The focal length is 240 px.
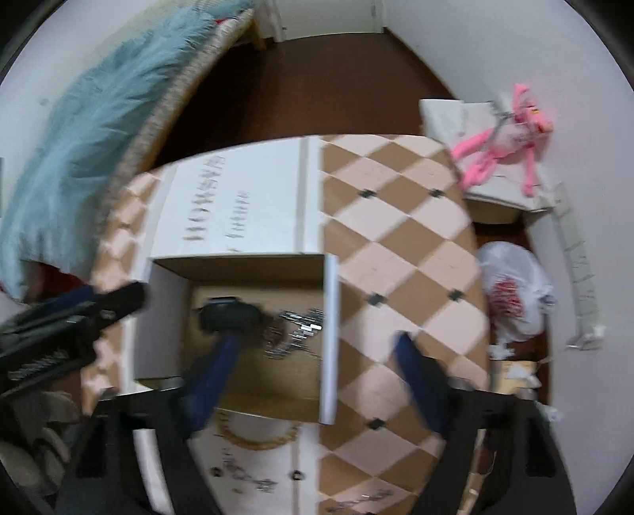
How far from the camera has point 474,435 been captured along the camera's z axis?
0.05 meters

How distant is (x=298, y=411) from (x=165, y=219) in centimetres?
30.7

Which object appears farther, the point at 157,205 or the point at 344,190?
the point at 157,205

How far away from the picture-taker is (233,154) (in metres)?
0.32

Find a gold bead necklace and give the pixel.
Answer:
(260, 445)

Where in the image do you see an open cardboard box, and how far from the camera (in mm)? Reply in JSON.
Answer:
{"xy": [262, 277], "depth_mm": 232}

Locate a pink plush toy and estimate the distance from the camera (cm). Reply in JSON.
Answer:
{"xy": [503, 135], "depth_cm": 45.4}

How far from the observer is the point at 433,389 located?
76 millimetres

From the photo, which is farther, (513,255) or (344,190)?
(513,255)

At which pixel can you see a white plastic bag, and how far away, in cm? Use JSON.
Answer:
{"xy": [515, 289], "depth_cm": 43.6}

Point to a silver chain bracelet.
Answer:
(297, 329)

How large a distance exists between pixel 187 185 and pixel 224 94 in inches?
53.70

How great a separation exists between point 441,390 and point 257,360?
186 millimetres

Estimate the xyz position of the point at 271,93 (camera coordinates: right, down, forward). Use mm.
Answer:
(-244, -987, 1094)

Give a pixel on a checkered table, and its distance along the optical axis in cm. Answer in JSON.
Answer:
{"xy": [396, 254], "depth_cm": 23.8}

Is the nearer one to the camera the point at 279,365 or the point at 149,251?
the point at 279,365

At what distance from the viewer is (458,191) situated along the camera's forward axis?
0.25m

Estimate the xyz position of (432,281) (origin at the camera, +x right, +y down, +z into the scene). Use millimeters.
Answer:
(116, 12, 223)

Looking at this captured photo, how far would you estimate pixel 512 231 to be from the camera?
0.61 metres

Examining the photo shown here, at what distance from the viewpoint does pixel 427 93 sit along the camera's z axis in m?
0.96

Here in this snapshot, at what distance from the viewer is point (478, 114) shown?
56.3cm

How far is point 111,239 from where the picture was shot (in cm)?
31.4

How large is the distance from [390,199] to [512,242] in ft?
2.16
